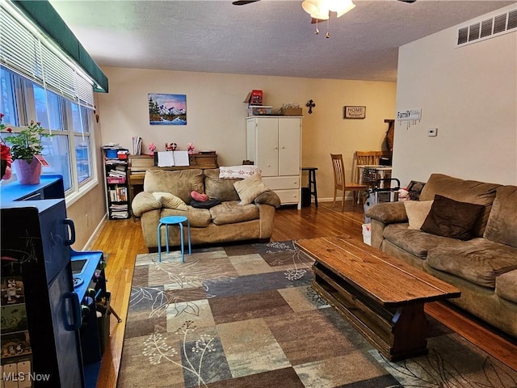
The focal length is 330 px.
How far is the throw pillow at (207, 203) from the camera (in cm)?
407.8
